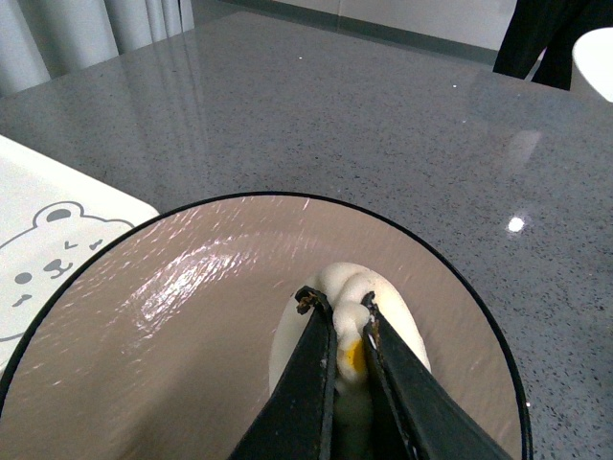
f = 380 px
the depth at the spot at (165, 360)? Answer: 19.1 cm
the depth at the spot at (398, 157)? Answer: 37.8 cm
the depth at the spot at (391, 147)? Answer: 39.2 cm
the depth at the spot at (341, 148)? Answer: 38.5 cm
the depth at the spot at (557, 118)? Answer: 46.6 cm
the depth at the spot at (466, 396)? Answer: 16.5 cm
